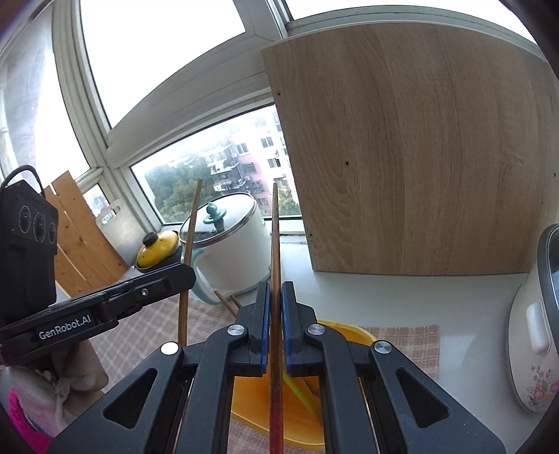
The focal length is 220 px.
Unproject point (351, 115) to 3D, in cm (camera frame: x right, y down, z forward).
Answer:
(10.2, -15.7, 24.6)

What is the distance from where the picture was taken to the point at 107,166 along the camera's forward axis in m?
0.587

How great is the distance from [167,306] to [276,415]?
1.528ft

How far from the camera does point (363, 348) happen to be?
68mm

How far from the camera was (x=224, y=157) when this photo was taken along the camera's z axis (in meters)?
0.504

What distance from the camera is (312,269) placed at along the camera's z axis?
41.9 centimetres

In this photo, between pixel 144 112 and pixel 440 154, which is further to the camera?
pixel 144 112

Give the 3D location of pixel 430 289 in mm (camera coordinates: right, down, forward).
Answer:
(264, 98, 289)

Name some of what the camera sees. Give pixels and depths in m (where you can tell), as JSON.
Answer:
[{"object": "flowered rice cooker", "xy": [535, 342]}, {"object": "leaning wood-grain board", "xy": [419, 147], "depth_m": 0.224}]

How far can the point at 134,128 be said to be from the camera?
449 mm

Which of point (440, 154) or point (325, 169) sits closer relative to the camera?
point (440, 154)

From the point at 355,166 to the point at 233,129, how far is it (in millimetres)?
298

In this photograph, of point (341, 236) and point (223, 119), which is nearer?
point (341, 236)

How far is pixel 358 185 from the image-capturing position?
295mm

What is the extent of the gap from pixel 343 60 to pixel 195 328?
52.0 centimetres

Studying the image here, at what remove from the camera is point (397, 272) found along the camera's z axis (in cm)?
33.7

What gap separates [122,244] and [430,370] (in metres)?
0.913

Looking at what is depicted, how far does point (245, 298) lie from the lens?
412 mm
